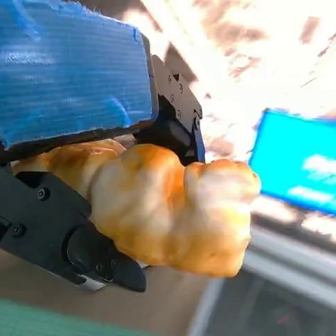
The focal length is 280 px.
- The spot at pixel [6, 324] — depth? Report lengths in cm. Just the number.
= 31.8
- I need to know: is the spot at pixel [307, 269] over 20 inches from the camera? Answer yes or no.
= Yes.
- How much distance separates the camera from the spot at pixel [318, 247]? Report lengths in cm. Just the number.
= 106.1
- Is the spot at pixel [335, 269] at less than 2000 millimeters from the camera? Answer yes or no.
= Yes.
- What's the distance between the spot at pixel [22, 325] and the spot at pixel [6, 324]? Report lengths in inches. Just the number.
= 0.8
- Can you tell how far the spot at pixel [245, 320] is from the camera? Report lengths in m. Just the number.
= 1.209
